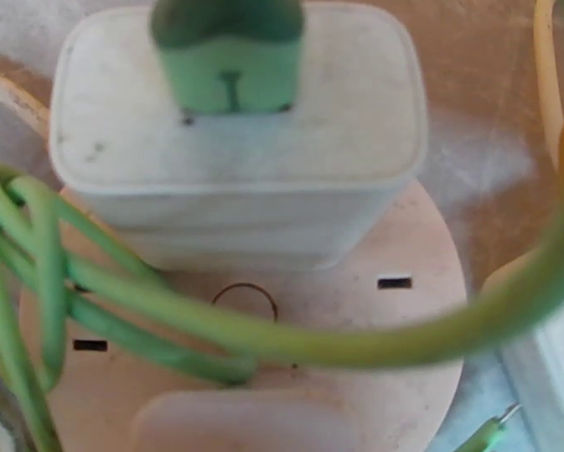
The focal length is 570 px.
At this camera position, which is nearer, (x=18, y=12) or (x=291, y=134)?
(x=291, y=134)

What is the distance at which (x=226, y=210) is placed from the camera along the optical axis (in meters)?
0.073

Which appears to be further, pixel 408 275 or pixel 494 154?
pixel 494 154

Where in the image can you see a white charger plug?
(239, 148)

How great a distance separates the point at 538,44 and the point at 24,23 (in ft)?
0.570

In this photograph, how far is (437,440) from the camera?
0.143 meters

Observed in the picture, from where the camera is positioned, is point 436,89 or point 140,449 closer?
point 140,449

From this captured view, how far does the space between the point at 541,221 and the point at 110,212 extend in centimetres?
13.3

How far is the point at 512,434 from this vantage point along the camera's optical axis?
0.144 metres

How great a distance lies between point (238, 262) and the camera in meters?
0.111

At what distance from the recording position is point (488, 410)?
0.476ft

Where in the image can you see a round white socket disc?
[372,324]

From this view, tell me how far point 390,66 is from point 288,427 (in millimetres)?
46

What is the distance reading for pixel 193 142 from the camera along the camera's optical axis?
6.5cm

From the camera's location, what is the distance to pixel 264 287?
121mm

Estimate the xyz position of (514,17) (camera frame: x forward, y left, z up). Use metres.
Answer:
(0.173, -0.082, 0.071)

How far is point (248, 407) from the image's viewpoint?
2.56 inches

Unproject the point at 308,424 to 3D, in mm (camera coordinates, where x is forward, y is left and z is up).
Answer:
(65, -4, -24)

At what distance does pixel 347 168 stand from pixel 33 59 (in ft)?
0.441
